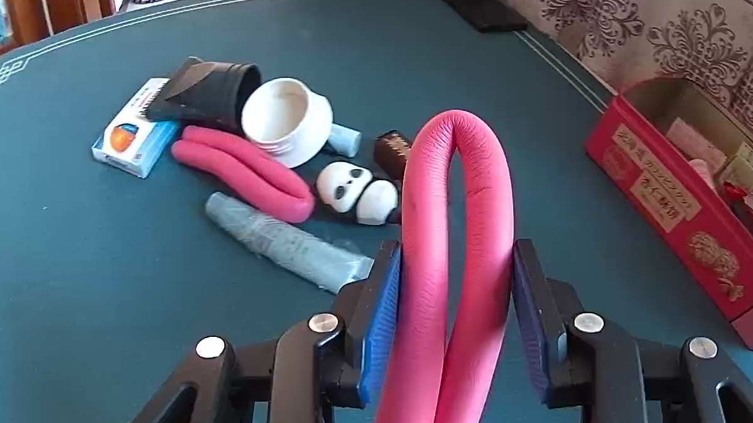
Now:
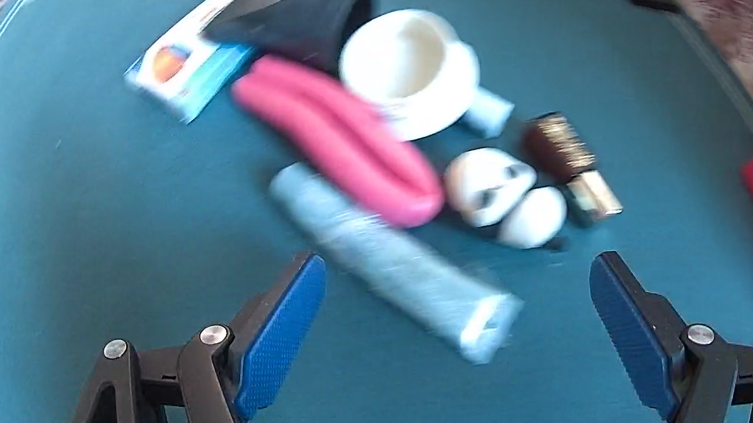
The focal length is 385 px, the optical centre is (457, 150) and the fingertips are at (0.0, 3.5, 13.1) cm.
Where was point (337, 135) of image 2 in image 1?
[242, 170]
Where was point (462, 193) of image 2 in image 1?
[325, 192]
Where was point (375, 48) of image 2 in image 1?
[261, 107]
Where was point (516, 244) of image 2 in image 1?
[370, 221]
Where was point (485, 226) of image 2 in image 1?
[345, 212]
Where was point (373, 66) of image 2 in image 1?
[261, 120]
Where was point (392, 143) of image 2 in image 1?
[278, 169]
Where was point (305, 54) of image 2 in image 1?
[217, 119]
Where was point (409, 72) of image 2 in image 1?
[284, 120]
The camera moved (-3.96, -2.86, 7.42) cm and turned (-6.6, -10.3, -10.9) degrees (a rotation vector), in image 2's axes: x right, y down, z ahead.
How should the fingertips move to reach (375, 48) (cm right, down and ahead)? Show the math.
Same point in image 1: (261, 107)
Lens distortion: too large to triangulate
Estimated depth: about 17.0 cm
Right of the camera: about -3.8 cm
Down from the camera: about -4.7 cm
Offset = (right, down, depth) - fingertips = (-3.8, -4.7, 17.0) - (0.0, 3.5, 13.1) = (-3.8, -8.2, 3.9) cm
Between the fingers? no
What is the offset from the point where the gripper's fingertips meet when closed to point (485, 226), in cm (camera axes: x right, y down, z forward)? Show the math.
Same point in image 1: (345, 212)
Lens distortion: small
Corrected for the turn = (345, 212) rotated by (6.6, 10.3, 10.9) degrees = (412, 151)
Parallax in y = 151 - 226 = -75 px
Pixels from centre = 151 - 150 = 1 px
Depth = (focal length * move down - pixels from centre * move ahead) / parallax = (385 * (-2.86) - 1 * 7.42) / (-75) = (-1101.1 - 7.42) / (-75) = -1108.52 / (-75) = 14.8 cm
Right of the camera = (x - centre x) * depth / focal length = (485 - 457) * 14.8 / 385 = 1.1 cm
Down from the camera = (y - centre y) * depth / focal length = (226 - 150) * 14.8 / 385 = 2.9 cm
Offset = (right, down, depth) - fingertips = (1.1, 2.9, 14.8) - (0.0, 3.5, 13.1) = (1.1, -0.6, 1.7) cm
Between the fingers? no
